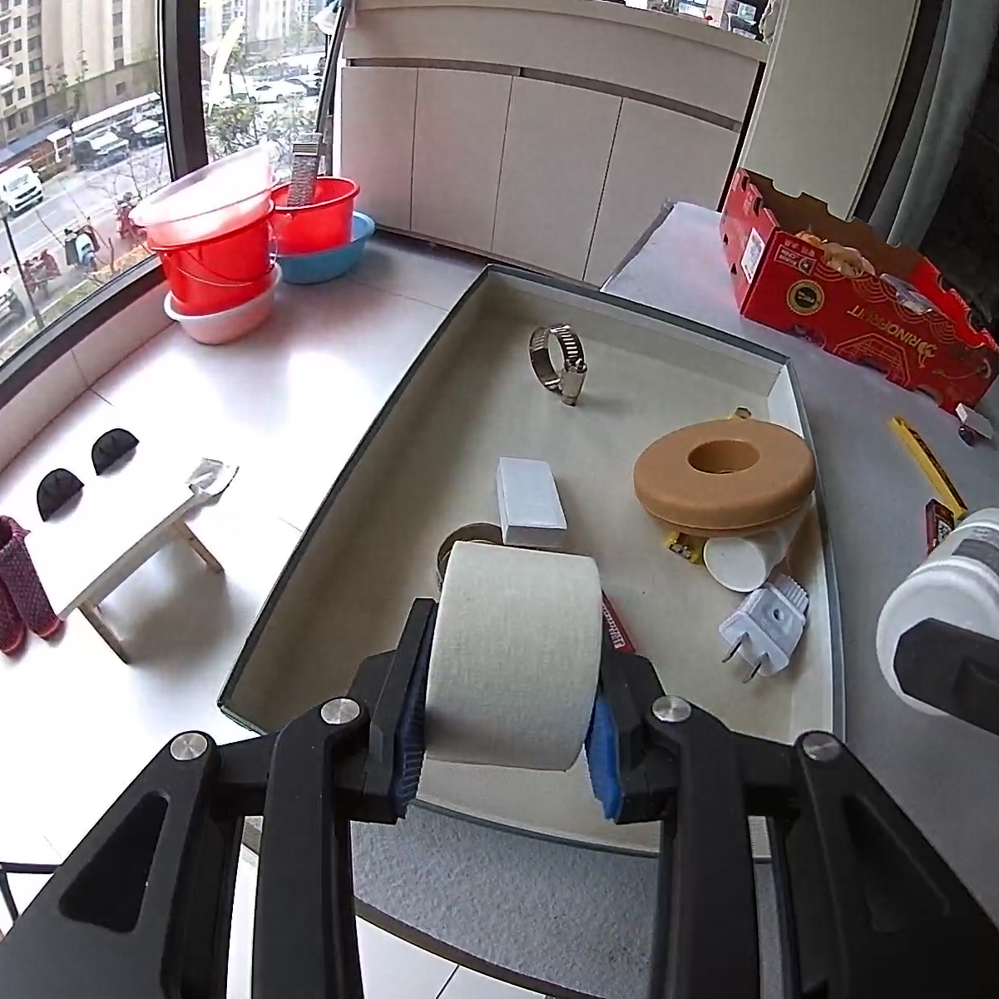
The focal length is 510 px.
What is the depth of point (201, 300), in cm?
102.6
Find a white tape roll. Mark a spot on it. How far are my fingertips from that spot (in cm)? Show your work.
Where the fingertips would meet: pixel (502, 618), depth ≈ 13.1 cm
White tape roll: pixel (513, 670), depth ≈ 8.5 cm
Ahead = object depth - fingertip depth = 8.5 - 13.1 = -4.6 cm
Right of the fingertips ≈ 0.2 cm
Down from the fingertips ≈ -0.3 cm
Distance = sqrt(ahead^2 + right^2 + down^2) = sqrt((-4.6)^2 + 0.2^2 + (-0.3)^2) = 4.6 cm
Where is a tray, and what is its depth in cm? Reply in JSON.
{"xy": [472, 403], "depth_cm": 26.5}
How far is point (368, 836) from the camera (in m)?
0.135
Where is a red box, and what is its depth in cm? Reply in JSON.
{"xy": [901, 324], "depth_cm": 33.4}
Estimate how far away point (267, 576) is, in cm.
76.8
